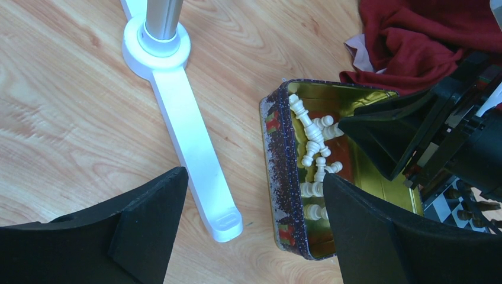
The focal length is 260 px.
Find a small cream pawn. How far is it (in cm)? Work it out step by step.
Pixel: (312, 146)
Edge pixels: (307, 166), (314, 142)
Size in pixels = sqrt((314 - 307)^2 + (166 - 142)^2) = 25 px
True size: about 2.9 cm
Depth = focal length * true size / size in pixels = 260 * 2.9 / 25 = 30.2 cm
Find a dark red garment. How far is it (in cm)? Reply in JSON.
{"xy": [422, 32], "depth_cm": 33.0}
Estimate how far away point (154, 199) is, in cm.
10.2
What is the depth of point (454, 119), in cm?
16.2
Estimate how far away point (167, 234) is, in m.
0.118
